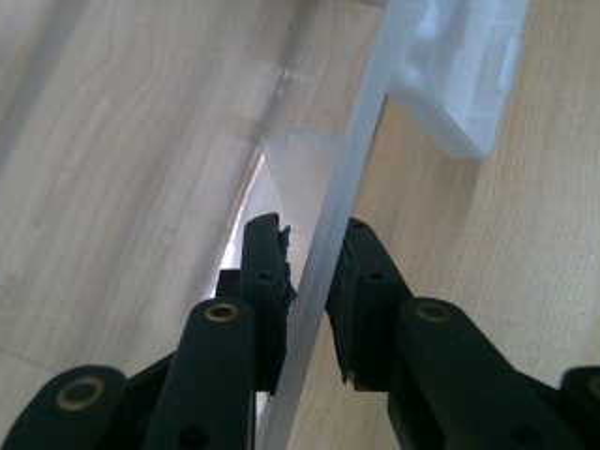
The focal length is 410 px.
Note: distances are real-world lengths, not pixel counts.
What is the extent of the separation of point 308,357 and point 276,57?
0.17 meters

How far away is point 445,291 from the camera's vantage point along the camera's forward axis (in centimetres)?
17.3

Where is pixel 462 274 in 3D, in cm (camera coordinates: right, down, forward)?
(6.6, 2.1, 17.5)

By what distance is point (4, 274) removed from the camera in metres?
0.18

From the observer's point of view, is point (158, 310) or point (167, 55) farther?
point (167, 55)

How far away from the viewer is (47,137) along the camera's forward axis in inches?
7.70

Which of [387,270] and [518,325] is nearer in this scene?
[387,270]

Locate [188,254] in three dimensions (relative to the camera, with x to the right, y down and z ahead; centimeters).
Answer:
(-5.1, 1.3, 18.1)

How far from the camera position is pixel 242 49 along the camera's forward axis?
0.20 meters

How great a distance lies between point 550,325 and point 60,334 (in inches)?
8.11

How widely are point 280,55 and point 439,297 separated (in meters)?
0.14

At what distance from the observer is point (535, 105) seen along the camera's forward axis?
0.19 m

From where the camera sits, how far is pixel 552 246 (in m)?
0.18

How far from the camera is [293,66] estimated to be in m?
0.20

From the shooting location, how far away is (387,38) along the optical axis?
0.320 ft

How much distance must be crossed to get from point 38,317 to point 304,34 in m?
0.19

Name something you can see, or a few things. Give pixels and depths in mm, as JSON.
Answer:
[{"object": "wall", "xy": [464, 75], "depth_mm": 136}]

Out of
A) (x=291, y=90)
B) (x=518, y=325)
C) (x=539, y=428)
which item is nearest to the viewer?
(x=539, y=428)
